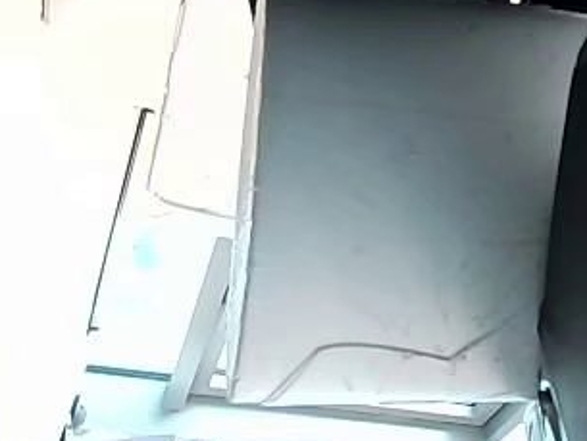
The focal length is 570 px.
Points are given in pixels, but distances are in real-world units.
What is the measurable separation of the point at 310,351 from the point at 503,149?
40 mm

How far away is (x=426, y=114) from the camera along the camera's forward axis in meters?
0.08

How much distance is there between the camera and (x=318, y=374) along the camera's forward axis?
87 mm

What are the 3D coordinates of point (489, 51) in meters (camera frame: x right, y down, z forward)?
(0.027, -0.024, 0.076)

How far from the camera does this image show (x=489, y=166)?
3.03 inches

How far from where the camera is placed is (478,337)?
8.2 cm

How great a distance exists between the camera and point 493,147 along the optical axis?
77 mm

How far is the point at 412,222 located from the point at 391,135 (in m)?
0.01

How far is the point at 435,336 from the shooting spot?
8.3 cm

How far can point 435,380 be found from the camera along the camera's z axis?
0.09 m

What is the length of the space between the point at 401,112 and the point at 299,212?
0.02 metres

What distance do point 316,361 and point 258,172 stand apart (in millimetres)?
28

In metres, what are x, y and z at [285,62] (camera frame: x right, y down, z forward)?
(-0.001, -0.022, 0.081)

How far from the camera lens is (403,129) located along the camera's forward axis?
79mm

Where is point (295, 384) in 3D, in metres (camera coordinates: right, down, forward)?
(0.001, 0.023, 0.088)

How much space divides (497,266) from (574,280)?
0.01m

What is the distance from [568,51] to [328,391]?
0.200 ft

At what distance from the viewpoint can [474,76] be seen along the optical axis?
3.01 inches
